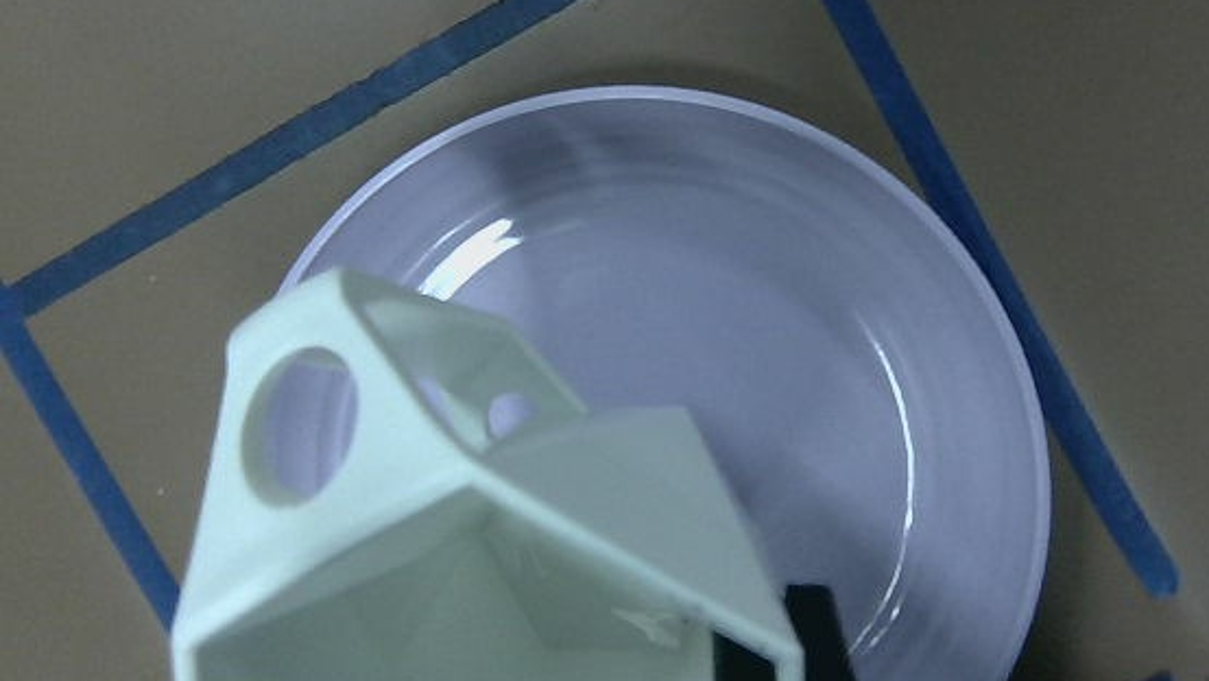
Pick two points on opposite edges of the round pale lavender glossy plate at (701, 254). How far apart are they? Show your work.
Physical size ≈ 17.2 cm
Edges: (450, 131), (1044, 550)
Apparent size = √((1044 - 450)² + (550 - 131)²) = 727 px
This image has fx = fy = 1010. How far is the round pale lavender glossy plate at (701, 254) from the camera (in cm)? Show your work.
Distance from the camera = focal length · physical size / apparent size = 1010 · 17.2 / 727 = 23.9 cm
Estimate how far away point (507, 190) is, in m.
0.253
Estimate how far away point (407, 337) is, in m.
0.192
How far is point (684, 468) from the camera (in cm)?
19.0
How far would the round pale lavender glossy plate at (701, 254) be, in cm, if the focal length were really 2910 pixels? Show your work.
Distance from the camera = focal length · physical size / apparent size = 2910 · 17.2 / 727 = 68.8 cm
